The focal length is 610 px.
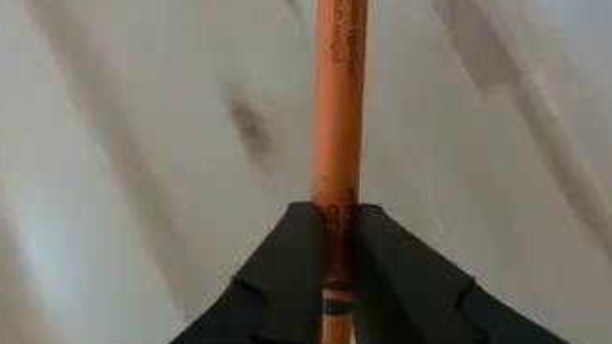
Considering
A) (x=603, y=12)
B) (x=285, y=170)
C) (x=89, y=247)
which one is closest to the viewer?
(x=603, y=12)

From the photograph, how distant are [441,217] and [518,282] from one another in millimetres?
26

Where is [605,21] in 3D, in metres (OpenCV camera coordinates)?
(0.072, -0.037, 0.147)

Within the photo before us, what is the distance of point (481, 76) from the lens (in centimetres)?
15.7

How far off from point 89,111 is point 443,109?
0.108 metres

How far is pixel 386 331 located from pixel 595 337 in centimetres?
10.6

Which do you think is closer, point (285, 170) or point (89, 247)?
point (285, 170)

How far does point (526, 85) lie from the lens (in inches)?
6.08

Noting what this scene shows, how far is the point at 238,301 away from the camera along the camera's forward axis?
0.071 meters

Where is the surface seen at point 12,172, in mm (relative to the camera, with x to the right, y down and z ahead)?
(-98, 0, 200)

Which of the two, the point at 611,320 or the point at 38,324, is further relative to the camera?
the point at 38,324

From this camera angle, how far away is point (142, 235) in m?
0.190

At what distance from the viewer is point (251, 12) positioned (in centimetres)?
17.0

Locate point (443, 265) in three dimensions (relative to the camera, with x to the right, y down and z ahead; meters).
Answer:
(0.018, 0.012, 0.082)

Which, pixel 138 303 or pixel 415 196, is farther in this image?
pixel 138 303

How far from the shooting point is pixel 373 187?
16.9 cm

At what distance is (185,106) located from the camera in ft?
0.590

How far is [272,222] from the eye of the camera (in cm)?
17.8

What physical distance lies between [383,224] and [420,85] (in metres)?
0.074

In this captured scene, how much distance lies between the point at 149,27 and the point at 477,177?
10.3 cm

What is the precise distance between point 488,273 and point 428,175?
30mm

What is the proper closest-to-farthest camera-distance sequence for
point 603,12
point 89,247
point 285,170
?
1. point 603,12
2. point 285,170
3. point 89,247

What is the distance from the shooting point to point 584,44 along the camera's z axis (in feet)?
0.490
